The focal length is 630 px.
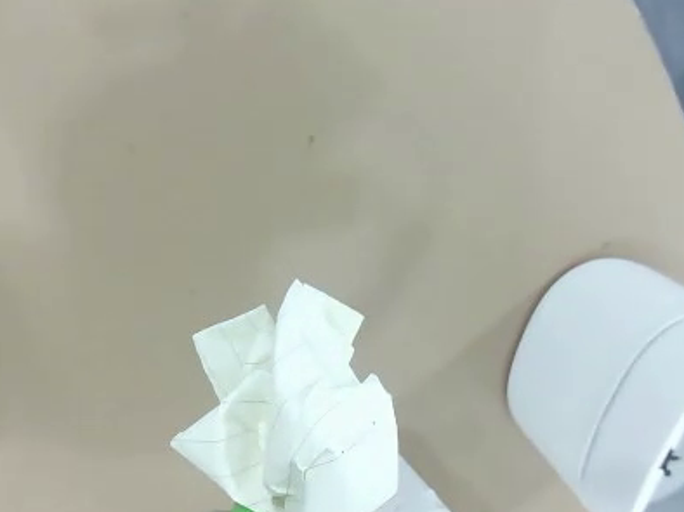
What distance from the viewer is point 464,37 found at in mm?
311

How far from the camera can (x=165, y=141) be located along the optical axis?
11.41 inches

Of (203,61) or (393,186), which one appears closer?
(203,61)

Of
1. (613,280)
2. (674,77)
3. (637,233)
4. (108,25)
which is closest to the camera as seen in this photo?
(108,25)

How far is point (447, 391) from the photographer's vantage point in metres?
0.378

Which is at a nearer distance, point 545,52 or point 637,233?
point 545,52

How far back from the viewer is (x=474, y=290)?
0.360m

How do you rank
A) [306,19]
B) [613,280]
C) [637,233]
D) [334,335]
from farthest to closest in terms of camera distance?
[637,233]
[613,280]
[306,19]
[334,335]

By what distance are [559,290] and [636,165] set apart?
95mm

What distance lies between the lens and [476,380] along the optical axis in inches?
15.01

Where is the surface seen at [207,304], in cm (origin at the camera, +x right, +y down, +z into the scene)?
(-7.0, 2.5, 32.1)

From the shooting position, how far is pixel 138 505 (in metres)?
0.348

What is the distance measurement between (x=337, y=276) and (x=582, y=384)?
0.469 ft

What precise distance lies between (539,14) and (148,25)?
0.203 m

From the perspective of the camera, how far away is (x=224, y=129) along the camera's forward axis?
0.296 meters

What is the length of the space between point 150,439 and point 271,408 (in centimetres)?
24.7

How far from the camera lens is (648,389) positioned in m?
0.271

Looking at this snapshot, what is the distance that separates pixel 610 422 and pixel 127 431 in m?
0.259

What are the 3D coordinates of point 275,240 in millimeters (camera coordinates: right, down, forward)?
(-34, -8, 320)

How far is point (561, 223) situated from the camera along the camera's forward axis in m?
0.361

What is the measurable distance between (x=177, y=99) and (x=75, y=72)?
0.167ft

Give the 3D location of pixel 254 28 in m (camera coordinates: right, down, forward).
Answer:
(-0.040, -0.108, 0.284)
